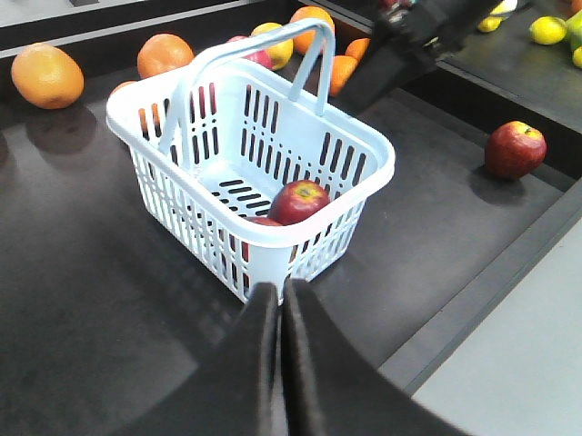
Tell me how far into the scene the spot at (416, 84) sits, measured from the camera. Use cm. Just the number. 81.7
Tell me the distance between the camera and the spot at (325, 194). Use cm. Just the number. 49.9
The spot at (458, 46) — depth, in cm? Just the number. 35.0
please estimate depth for the spot at (215, 175)
Use cm. Just the number. 60.9
Is the camera more than 200 cm away from the spot at (525, 74)? Return a boolean. false
The spot at (455, 133) and the spot at (426, 107): distance, in cm? Just the number. 8.2
Looking at this photo, what's the depth of the spot at (426, 107), in cm? Just the number. 80.1
